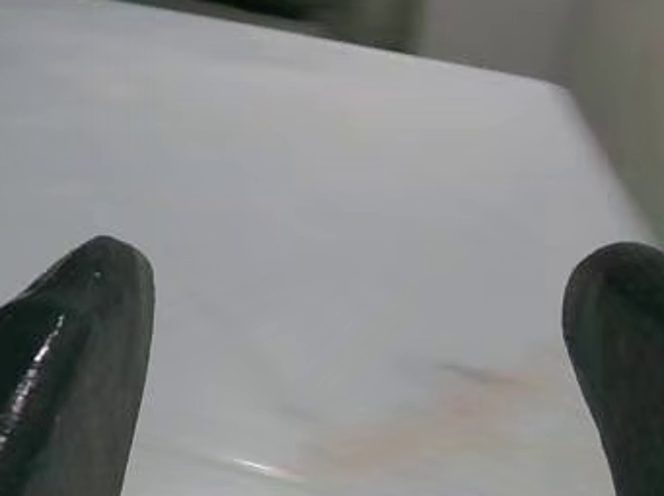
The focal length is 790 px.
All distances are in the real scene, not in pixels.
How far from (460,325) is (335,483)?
0.422 feet

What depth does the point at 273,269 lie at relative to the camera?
0.379 m

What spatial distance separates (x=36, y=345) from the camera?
0.226 ft

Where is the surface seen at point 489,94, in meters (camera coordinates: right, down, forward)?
(0.161, -0.158, 0.813)

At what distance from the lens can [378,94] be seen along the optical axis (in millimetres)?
789

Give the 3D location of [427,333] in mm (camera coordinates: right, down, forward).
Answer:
(41, 37, 346)

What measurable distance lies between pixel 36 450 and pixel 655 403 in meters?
0.060

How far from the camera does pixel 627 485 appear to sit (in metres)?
0.088

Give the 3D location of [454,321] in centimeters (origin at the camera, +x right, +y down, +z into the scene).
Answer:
(5.5, 3.3, 36.0)

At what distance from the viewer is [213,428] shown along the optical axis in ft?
0.863

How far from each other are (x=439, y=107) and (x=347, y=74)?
105mm

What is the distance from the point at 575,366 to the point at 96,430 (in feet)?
0.201

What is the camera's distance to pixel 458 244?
448 mm

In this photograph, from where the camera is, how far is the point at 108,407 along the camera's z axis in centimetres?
8.0

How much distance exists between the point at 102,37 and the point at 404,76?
12.71 inches

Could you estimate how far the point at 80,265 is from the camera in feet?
0.286

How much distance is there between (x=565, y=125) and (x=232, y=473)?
627 mm

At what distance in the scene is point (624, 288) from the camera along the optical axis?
0.090 m
